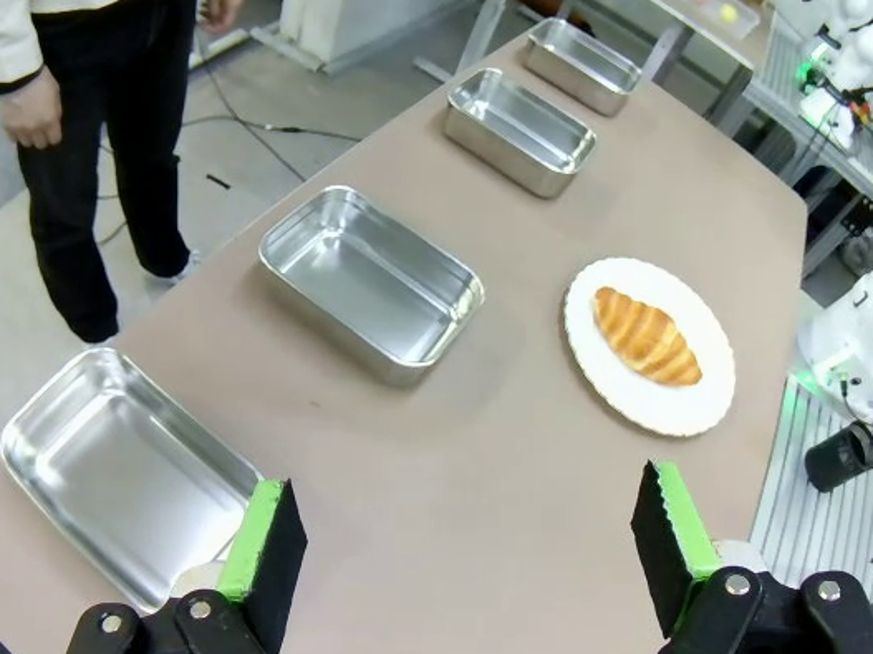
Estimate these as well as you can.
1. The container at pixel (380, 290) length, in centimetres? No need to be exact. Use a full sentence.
Along its longest axis, the container at pixel (380, 290) measures 19 cm.
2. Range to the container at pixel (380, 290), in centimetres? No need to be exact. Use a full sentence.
The container at pixel (380, 290) has a depth from the camera of 57 cm.
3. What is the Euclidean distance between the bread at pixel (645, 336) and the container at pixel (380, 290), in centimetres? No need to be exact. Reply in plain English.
Straight-line distance, the bread at pixel (645, 336) to the container at pixel (380, 290): 28 cm.
